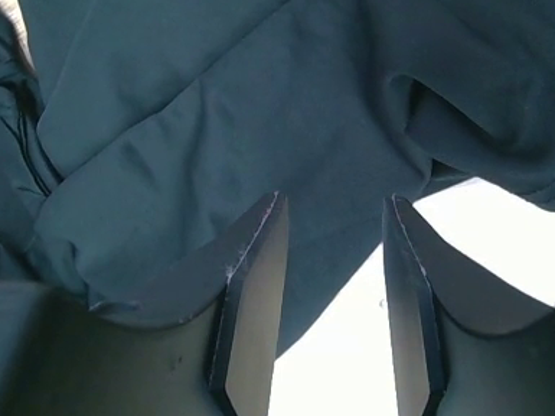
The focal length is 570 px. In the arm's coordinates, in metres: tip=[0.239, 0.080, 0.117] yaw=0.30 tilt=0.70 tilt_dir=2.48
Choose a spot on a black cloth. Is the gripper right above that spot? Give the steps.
Black cloth: at (268, 7)
Spot straight below the gripper: (410, 140)
Gap right in the image ≈ -0.083 m
Gap up in the image ≈ 0.039 m
Image right, in the arm's axes = (cos(yaw), sin(yaw)) = (cos(0.30), sin(0.30)) = (0.955, 0.296)
Image up, in the arm's axes = (-sin(yaw), cos(yaw)) = (-0.296, 0.955)
Move = gap right × image right + gap up × image up = -0.083 × (0.955, 0.296) + 0.039 × (-0.296, 0.955) = (-0.091, 0.013) m
New position = tip + move = (0.239, 0.080) + (-0.091, 0.013) = (0.148, 0.093) m
Length of the move = √((-0.091)² + 0.013²) = 0.092 m
Lined up (within 0.02 m)? 0.092 ≥ 0.02, so no
